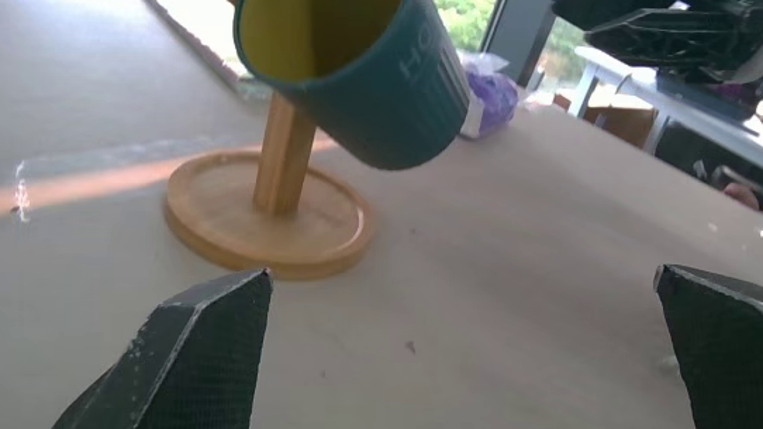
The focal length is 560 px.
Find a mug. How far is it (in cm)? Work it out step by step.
Location: (369, 73)
Opposite edges: (273, 87), (435, 9)
Size in the image = √((435 − 273)² + (87 − 9)²) = 180 px
Actual size ≈ 7.8 cm
Depth = focal length × actual size / size in the image = 560 × 7.8 / 180 = 24.3 cm
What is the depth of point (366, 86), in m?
0.23
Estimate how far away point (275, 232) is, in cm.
31.8
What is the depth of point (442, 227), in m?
0.40
